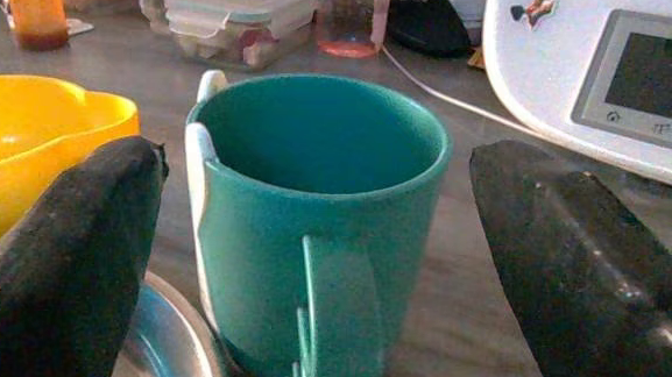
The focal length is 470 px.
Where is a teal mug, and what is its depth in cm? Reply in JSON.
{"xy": [264, 148], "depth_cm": 18.4}
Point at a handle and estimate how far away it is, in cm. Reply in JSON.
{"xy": [339, 367], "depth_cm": 10.0}
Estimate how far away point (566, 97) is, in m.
0.30
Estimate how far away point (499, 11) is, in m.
0.34
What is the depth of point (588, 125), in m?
0.29
